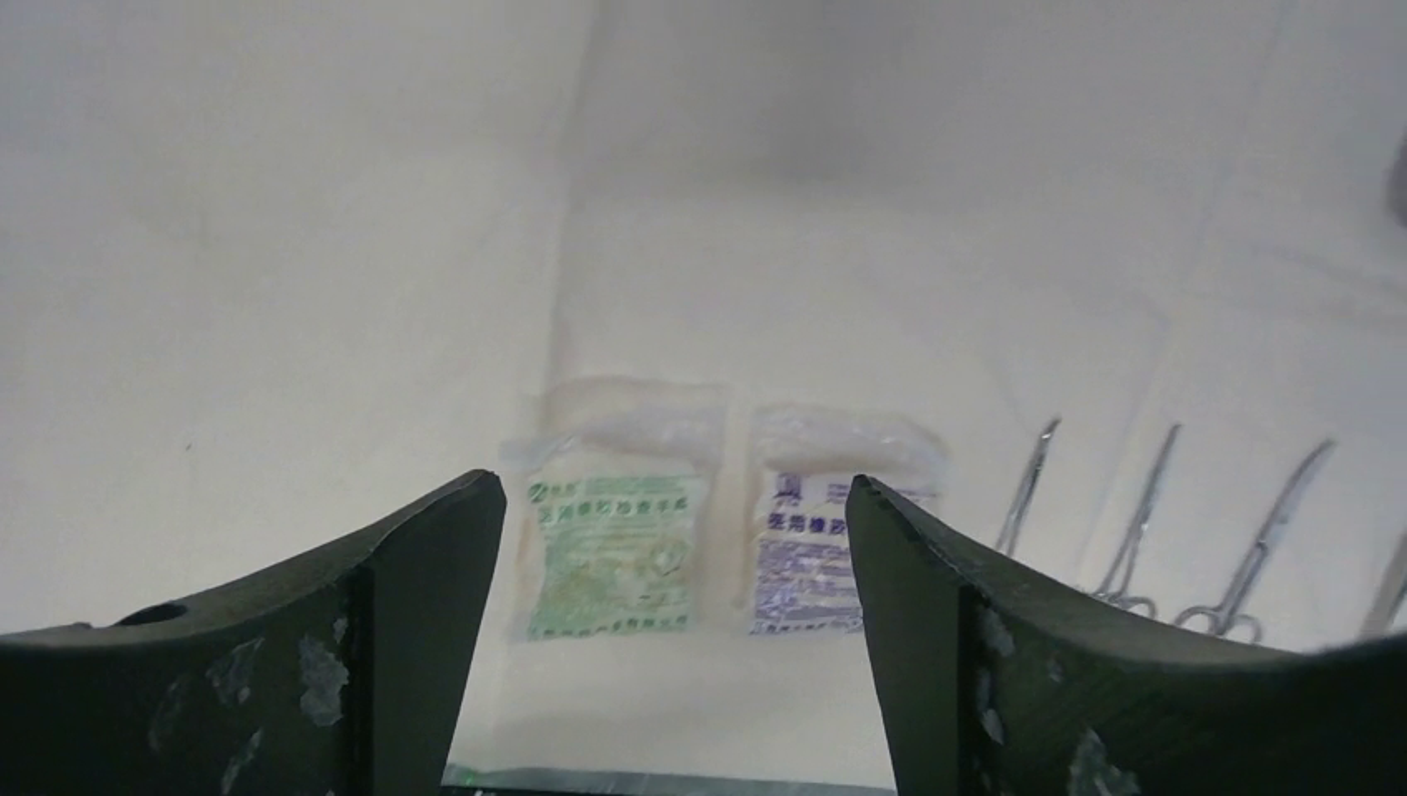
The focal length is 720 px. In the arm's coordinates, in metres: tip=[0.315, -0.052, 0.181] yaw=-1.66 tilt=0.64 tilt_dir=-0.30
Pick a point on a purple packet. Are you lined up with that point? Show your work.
Purple packet: at (823, 529)
Going straight down, the gripper lands at: (629, 343)
Error right in the image: about 0.085 m
Error up in the image: about -0.083 m
Image right, in the arm's axes = (cos(yaw), sin(yaw)) = (cos(-1.66), sin(-1.66)) = (-0.089, -0.996)
Image up, in the arm's axes = (-sin(yaw), cos(yaw)) = (0.996, -0.089)
Move = error right * image right + error up * image up = 0.085 * (-0.089, -0.996) + (-0.083) * (0.996, -0.089) = (-0.090, -0.077) m
Target = tip + move = (0.315, -0.052) + (-0.090, -0.077) = (0.225, -0.129) m
Length of the move = sqrt((-0.090)^2 + (-0.077)^2) = 0.118 m
Lined up (within 0.02 m)? 0.118 >= 0.02, so no
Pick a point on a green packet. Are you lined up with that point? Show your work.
Green packet: at (611, 539)
Going straight down, the gripper lands at: (629, 343)
Error right in the image: about -0.011 m
Error up in the image: about -0.083 m
Image right, in the arm's axes = (cos(yaw), sin(yaw)) = (cos(-1.66), sin(-1.66)) = (-0.089, -0.996)
Image up, in the arm's axes = (-sin(yaw), cos(yaw)) = (0.996, -0.089)
Move = error right * image right + error up * image up = -0.011 * (-0.089, -0.996) + (-0.083) * (0.996, -0.089) = (-0.082, 0.018) m
Target = tip + move = (0.315, -0.052) + (-0.082, 0.018) = (0.233, -0.034) m
Length of the move = sqrt((-0.082)^2 + 0.018^2) = 0.084 m
Lined up (within 0.02 m)? 0.084 >= 0.02, so no
